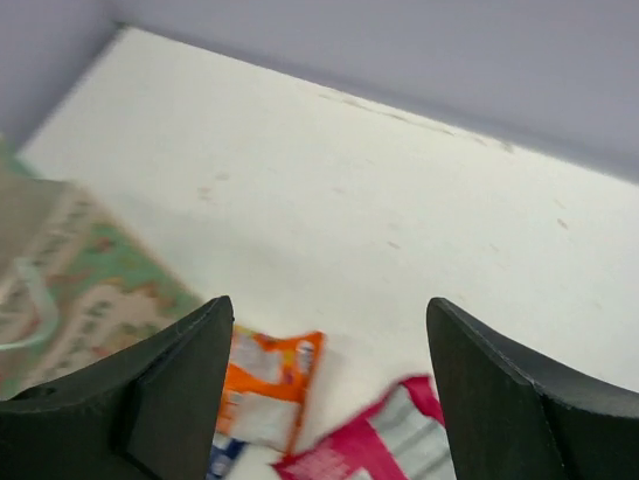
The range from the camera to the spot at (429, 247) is 57.1 cm.
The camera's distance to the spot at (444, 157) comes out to 62.7 cm.
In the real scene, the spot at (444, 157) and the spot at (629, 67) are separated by 22.8 cm, point to point.
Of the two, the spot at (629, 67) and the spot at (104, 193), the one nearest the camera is the spot at (629, 67).
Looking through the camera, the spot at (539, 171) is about 60.7 cm away.
